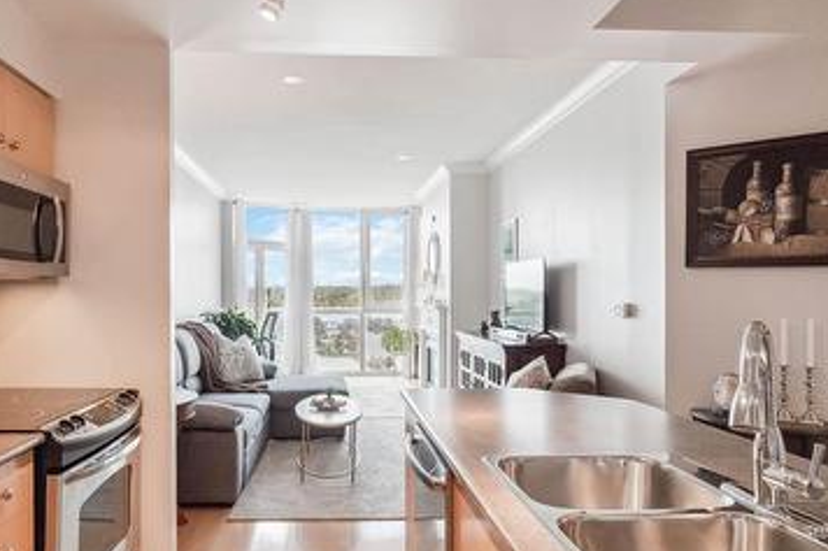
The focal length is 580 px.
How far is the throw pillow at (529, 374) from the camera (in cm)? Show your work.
Endpoints: (508, 380), (552, 380)
Actual size ≈ 28.1 cm
Apparent size = 552 - 508 = 44 px
Depth = focal length · actual size / apparent size = 580 · 28.1 / 44 = 370.4 cm
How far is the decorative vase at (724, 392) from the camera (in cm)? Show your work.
Endpoints: (728, 372), (718, 411)
Actual size ≈ 17.3 cm
Apparent size = √((728 - 718)² + (411 - 372)²) = 40 px
Depth = focal length · actual size / apparent size = 580 · 17.3 / 40 = 250.8 cm
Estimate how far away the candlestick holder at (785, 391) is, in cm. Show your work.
Endpoints: (781, 362), (788, 421)
Actual size ≈ 27.9 cm
Apparent size = √((788 - 781)² + (421 - 362)²) = 59 px
Depth = focal length · actual size / apparent size = 580 · 27.9 / 59 = 274.3 cm
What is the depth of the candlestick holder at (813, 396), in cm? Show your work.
Endpoints: (813, 360), (813, 423)
Actual size ≈ 29.0 cm
Apparent size = 423 - 360 = 63 px
Depth = focal length · actual size / apparent size = 580 · 29.0 / 63 = 267.0 cm
